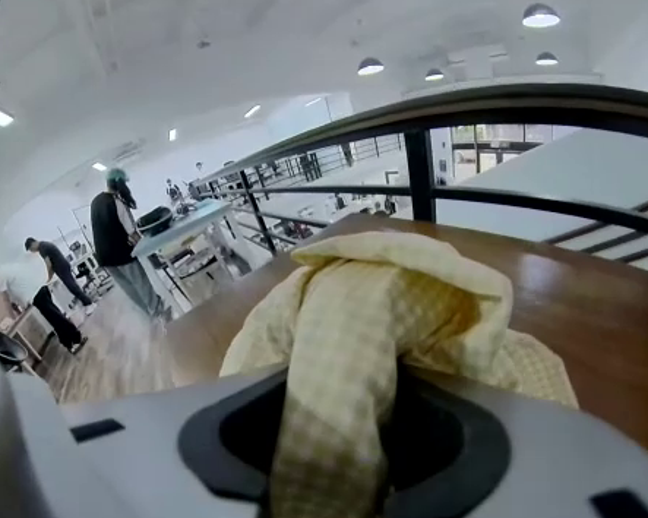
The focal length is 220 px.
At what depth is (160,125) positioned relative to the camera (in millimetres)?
3041

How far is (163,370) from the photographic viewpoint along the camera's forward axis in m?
1.32

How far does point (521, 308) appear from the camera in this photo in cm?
22.8

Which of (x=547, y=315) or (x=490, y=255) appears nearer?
(x=547, y=315)

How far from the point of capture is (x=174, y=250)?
141.0 cm

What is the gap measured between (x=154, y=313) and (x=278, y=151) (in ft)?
7.02

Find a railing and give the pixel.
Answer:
[552,110]

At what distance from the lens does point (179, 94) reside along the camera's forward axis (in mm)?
2990

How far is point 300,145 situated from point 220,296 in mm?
652

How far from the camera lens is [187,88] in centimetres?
302.8

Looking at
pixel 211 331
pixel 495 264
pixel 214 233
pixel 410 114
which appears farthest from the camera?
pixel 214 233

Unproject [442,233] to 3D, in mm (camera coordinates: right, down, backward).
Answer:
(261, -57, -446)

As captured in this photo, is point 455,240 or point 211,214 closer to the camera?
point 455,240

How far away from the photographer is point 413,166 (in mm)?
525

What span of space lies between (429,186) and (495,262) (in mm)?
289

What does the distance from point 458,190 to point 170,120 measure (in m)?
4.59

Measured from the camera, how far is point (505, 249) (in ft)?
1.10

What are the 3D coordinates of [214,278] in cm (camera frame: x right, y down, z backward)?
(-120.5, 21.4, -233.2)
